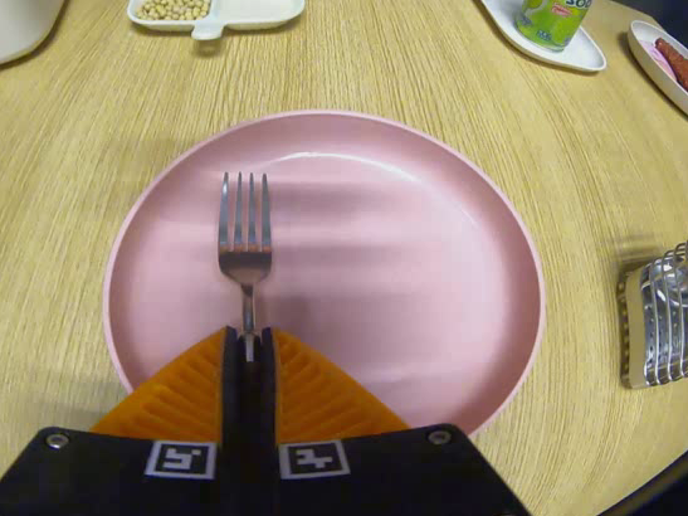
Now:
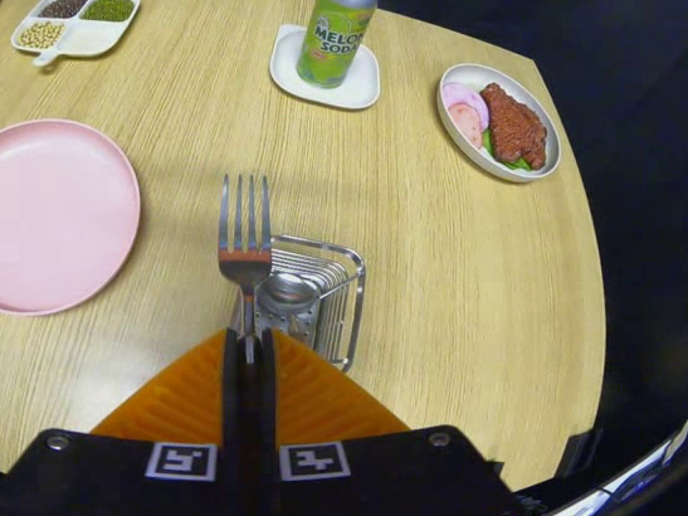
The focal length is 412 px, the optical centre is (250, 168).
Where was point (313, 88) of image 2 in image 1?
[549, 52]
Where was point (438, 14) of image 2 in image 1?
out of view
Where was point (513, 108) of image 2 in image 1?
[685, 61]
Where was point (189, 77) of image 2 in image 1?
[420, 45]
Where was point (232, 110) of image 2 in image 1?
[497, 81]
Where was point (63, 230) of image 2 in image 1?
[393, 297]
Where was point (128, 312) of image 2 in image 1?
[528, 388]
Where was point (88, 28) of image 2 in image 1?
out of view
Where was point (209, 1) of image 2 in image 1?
out of view
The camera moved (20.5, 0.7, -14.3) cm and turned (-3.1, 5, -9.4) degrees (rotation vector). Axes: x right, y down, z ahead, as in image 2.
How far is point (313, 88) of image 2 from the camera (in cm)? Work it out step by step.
Match in image 1: (549, 52)
Lens distortion: too large to triangulate
Estimated depth ≈ 46.7 cm
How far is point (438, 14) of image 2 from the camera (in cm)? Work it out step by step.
Match in image 1: out of view, so can't triangulate
Estimated depth ≈ 63.2 cm
